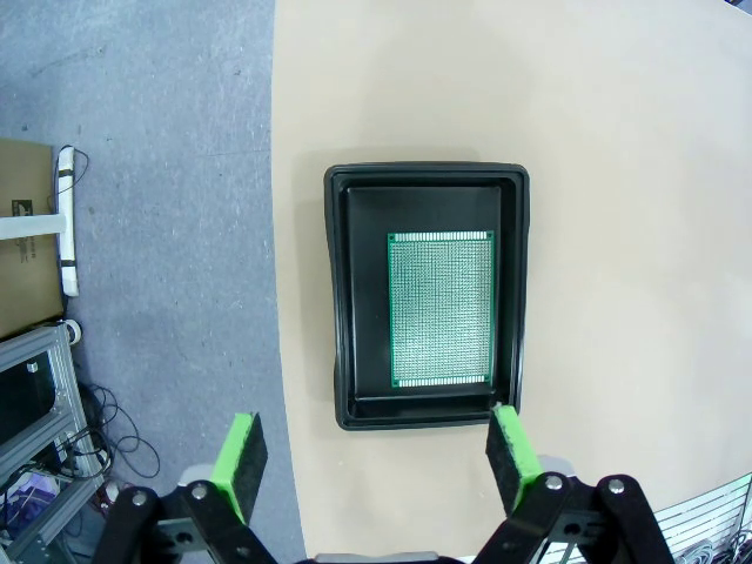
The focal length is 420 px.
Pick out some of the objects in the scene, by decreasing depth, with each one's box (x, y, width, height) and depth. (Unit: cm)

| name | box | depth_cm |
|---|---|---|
| black cable | [88, 384, 73, 95] | 127.3 |
| black cable | [56, 425, 50, 31] | 110.8 |
| aluminum frame | [0, 324, 103, 240] | 108.8 |
| white power strip | [56, 146, 23, 151] | 108.7 |
| brown cardboard box | [0, 139, 62, 199] | 101.9 |
| green perforated circuit board | [388, 231, 107, 157] | 31.2 |
| black plastic tray | [324, 162, 205, 268] | 30.0 |

